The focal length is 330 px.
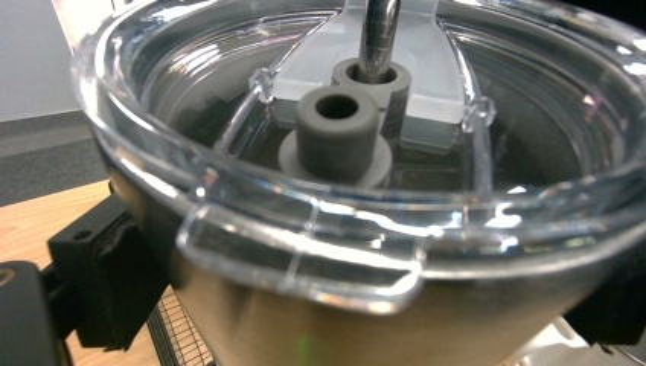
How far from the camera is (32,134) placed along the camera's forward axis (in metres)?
1.438

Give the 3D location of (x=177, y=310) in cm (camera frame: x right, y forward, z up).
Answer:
(-12.9, 29.2, -11.3)

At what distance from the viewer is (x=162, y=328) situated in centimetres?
27.8

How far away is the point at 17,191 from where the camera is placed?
119.3cm

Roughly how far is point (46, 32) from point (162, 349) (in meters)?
1.556

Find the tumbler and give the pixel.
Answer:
[366, 305]

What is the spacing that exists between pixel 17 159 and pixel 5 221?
1.326m

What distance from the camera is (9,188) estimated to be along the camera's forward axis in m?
1.200

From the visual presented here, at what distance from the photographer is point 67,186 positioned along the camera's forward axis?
1.241 m

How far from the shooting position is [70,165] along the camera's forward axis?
1.330m

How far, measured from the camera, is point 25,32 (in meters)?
1.239

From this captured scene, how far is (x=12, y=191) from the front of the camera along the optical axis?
1.190m

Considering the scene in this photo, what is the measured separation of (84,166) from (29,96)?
0.384 m

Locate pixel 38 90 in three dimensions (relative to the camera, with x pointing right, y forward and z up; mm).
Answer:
(-1187, 1369, 386)

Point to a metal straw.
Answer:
[380,34]
